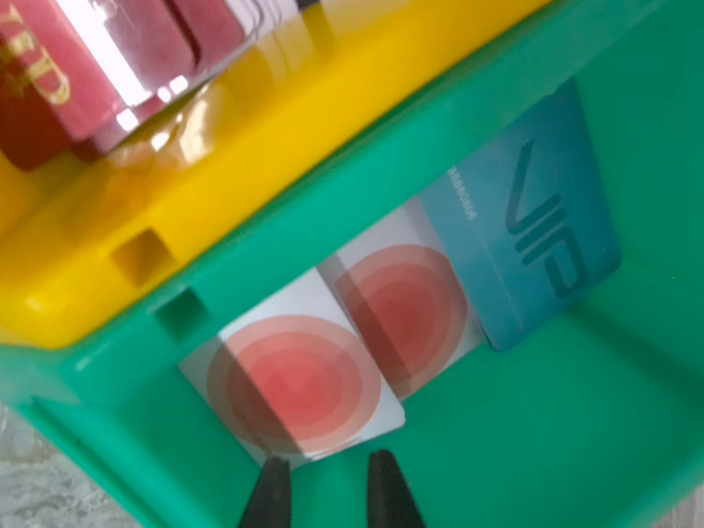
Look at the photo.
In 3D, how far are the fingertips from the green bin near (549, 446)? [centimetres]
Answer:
7.9 centimeters
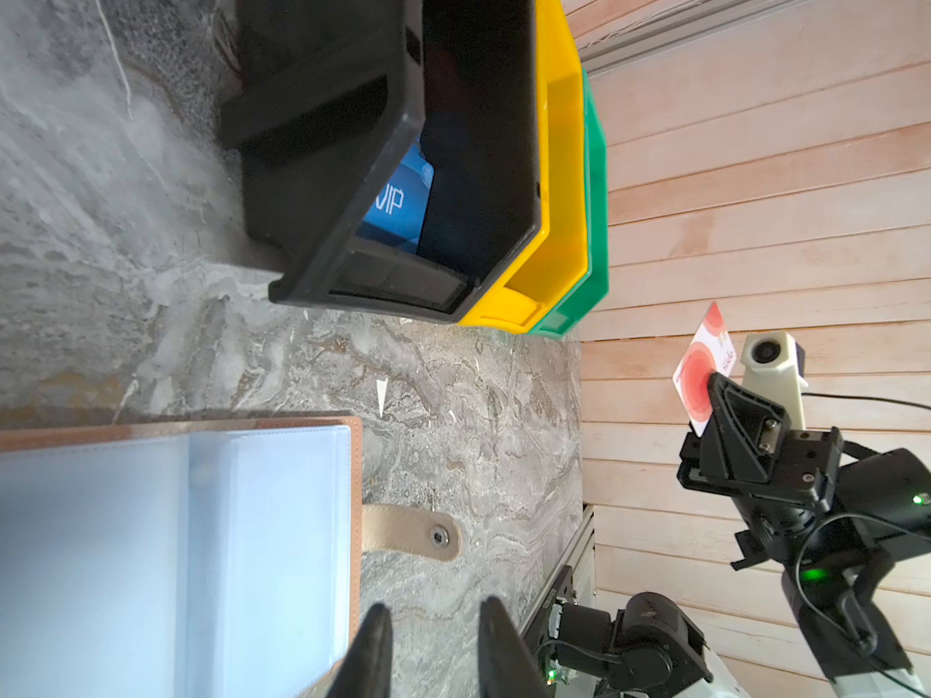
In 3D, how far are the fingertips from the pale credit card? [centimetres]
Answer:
31.5 centimeters
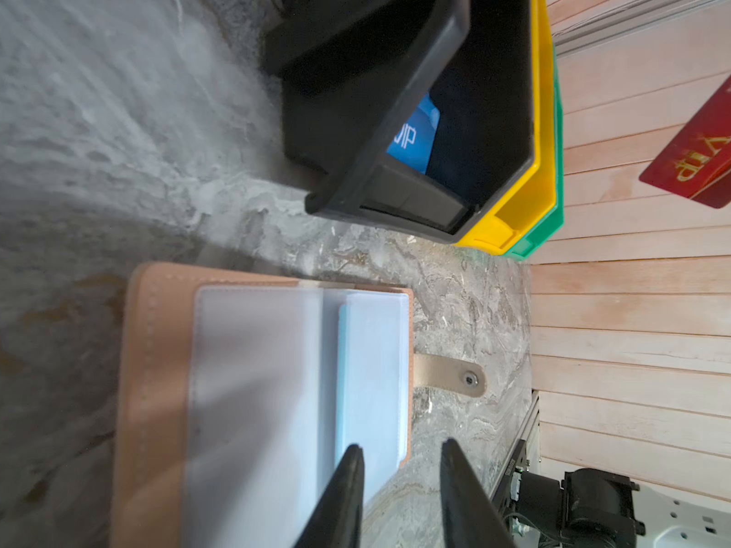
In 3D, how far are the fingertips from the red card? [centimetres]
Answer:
23.0 centimeters
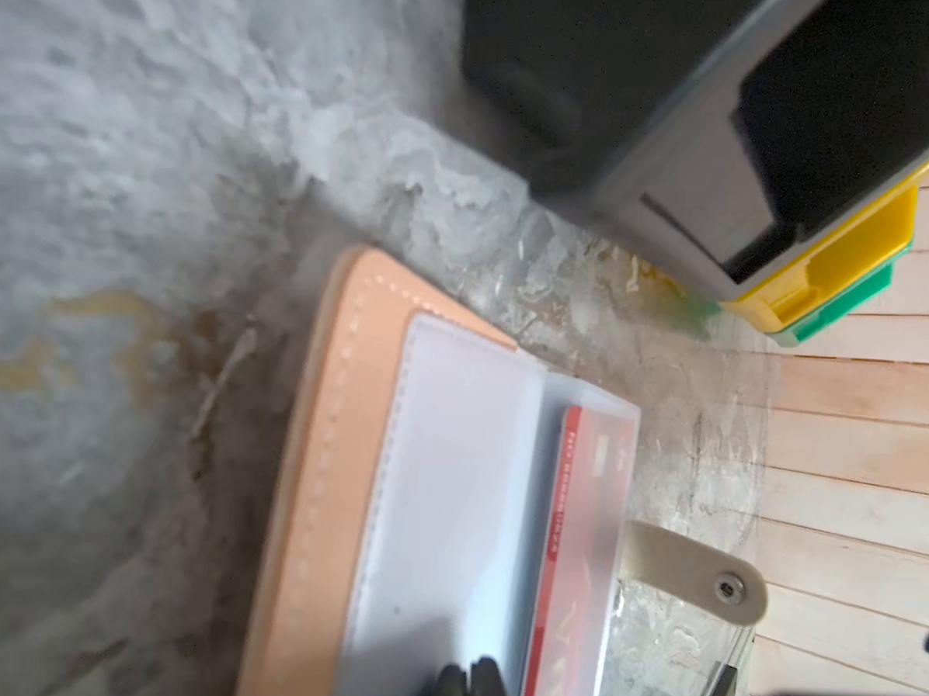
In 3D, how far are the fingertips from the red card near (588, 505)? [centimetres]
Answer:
6.0 centimeters
